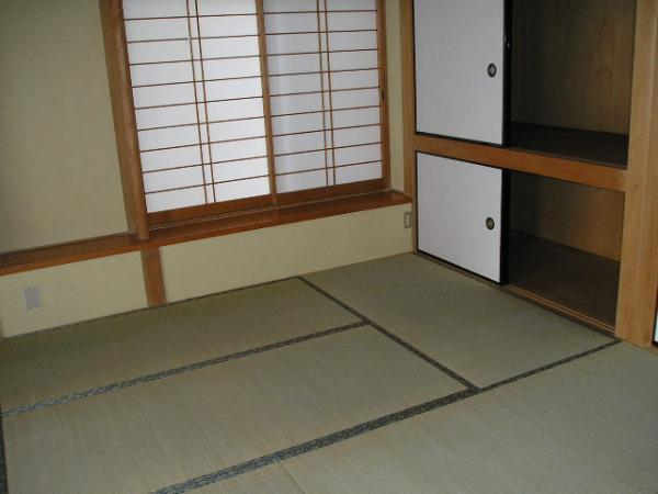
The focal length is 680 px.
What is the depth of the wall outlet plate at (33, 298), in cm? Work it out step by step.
Opposite edges: (32, 286), (32, 309)
Actual size ≈ 13.6 cm
Apparent size = 309 − 286 = 23 px
Distance = focal length × actual size / apparent size = 680 × 13.6 / 23 = 402.1 cm
